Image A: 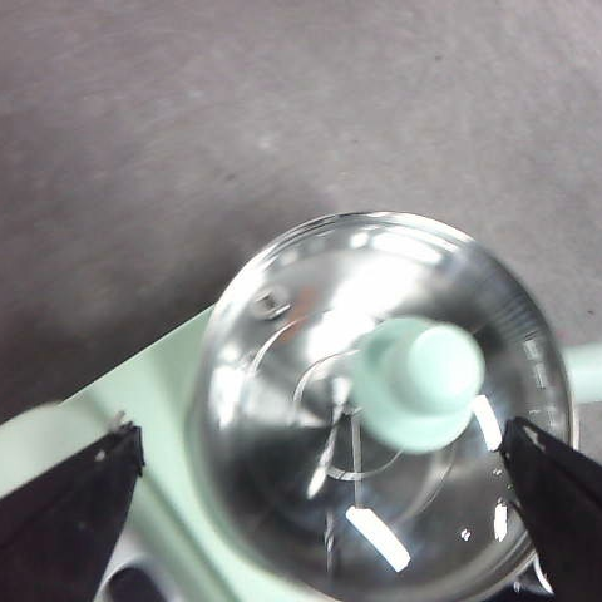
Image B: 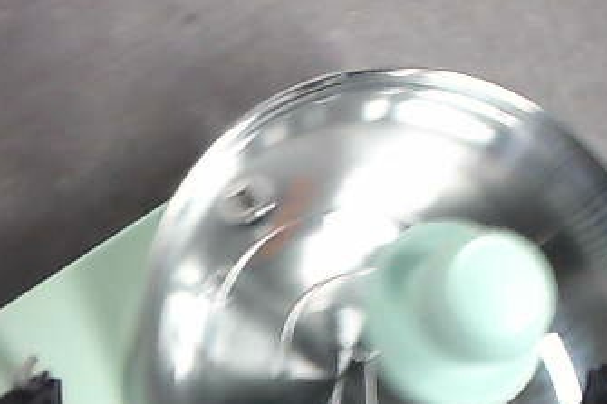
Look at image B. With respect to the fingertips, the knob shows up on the right side of the frame.
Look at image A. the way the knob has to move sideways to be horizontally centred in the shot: left.
